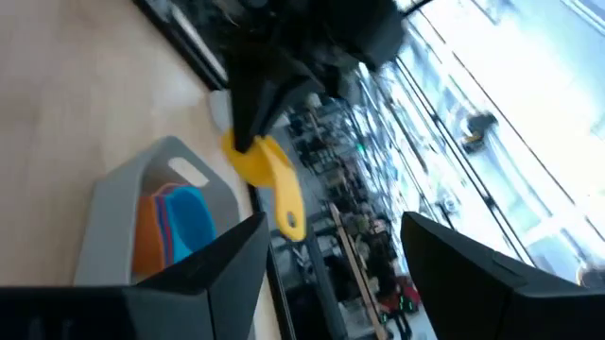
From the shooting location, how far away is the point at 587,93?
263.0 cm

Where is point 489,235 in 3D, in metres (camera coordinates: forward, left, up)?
(3.488, -2.120, -0.730)

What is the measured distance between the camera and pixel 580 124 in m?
2.757

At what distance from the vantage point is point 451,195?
3832 millimetres

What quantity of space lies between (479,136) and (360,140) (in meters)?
1.468

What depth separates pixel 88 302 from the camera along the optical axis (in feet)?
0.115

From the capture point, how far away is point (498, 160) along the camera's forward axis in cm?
352.2

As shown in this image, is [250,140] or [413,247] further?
[250,140]

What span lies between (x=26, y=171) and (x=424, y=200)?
4093 millimetres

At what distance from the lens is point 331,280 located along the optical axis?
253.5 centimetres

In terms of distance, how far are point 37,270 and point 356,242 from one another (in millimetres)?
2689

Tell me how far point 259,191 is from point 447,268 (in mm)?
632

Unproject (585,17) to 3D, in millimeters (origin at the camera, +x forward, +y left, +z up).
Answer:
(2411, -2226, 1227)

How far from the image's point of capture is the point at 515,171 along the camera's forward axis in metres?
3.389

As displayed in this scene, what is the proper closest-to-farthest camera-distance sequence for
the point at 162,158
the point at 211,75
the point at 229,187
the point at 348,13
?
the point at 348,13 → the point at 162,158 → the point at 229,187 → the point at 211,75

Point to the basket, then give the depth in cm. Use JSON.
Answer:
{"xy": [112, 189], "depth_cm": 26.7}

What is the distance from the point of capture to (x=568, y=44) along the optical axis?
2645 millimetres

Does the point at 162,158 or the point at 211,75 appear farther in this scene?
the point at 211,75
